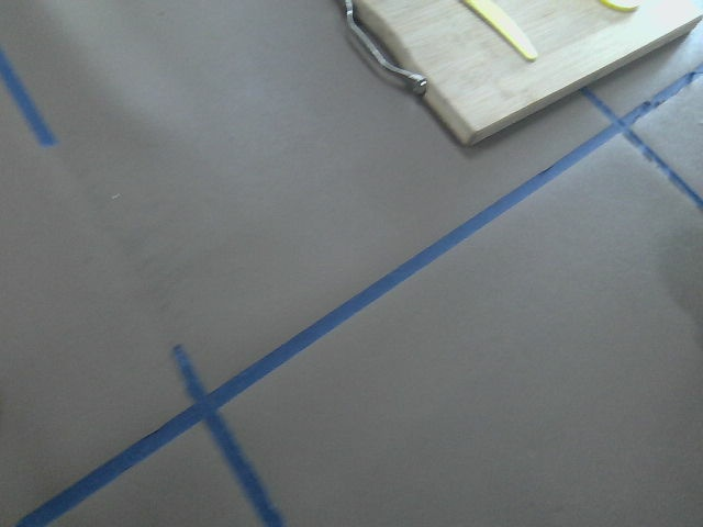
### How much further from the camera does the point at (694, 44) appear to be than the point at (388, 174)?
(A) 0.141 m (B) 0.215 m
A

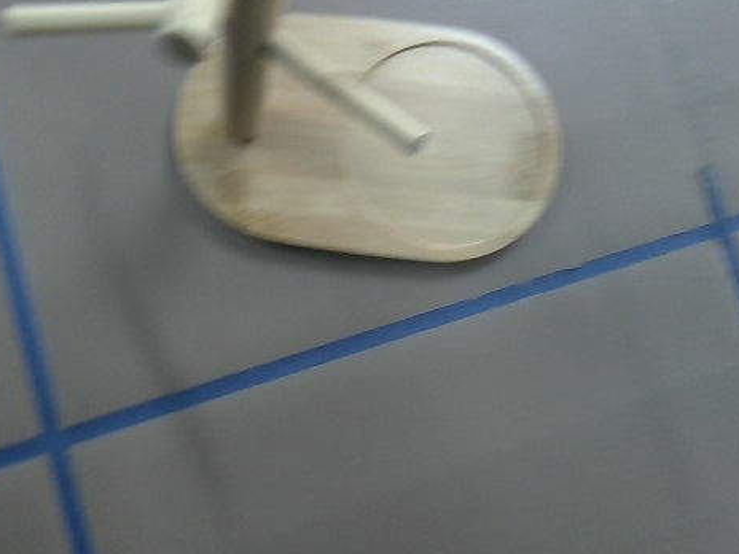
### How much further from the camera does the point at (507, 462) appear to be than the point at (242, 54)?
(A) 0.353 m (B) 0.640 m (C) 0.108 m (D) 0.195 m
C

